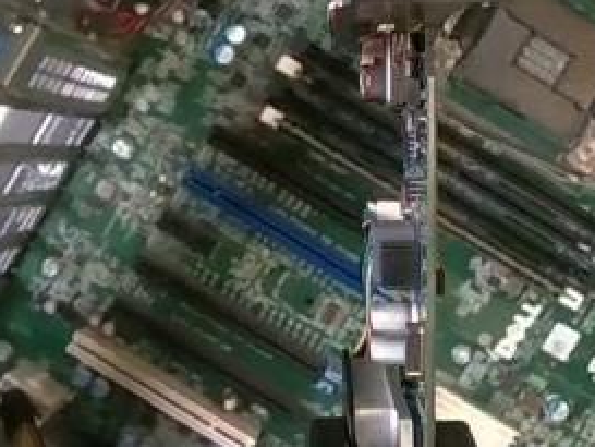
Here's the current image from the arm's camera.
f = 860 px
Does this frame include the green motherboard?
yes
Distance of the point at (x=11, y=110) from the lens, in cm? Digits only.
26.6
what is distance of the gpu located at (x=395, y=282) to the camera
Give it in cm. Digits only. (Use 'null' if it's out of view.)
14.7
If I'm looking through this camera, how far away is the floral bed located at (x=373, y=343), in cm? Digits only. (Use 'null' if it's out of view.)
null
